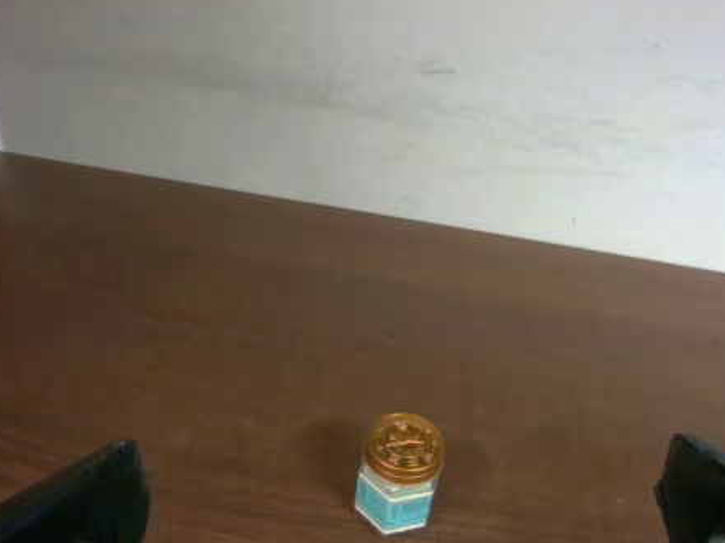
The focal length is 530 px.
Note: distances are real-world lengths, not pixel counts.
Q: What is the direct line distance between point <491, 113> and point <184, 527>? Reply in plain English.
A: Point <184, 527> lies at a distance from point <491, 113> of about 47.8 cm.
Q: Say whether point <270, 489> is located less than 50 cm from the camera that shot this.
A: yes
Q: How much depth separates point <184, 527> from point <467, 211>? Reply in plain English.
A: The camera's distance to point <467, 211> is greater than its distance to point <184, 527> by 35.0 cm.
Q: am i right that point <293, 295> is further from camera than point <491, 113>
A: no
